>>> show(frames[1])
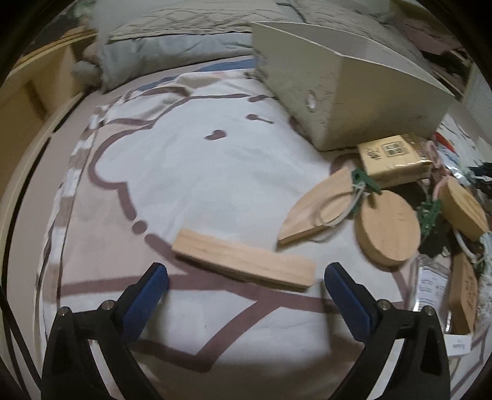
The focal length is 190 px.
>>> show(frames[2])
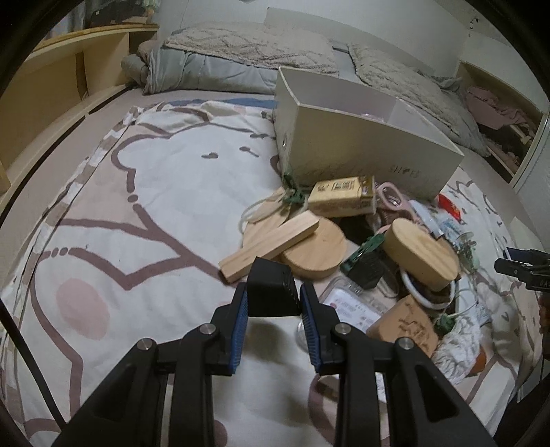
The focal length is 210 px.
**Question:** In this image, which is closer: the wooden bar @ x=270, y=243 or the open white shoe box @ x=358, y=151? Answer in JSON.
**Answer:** {"value": "wooden bar"}

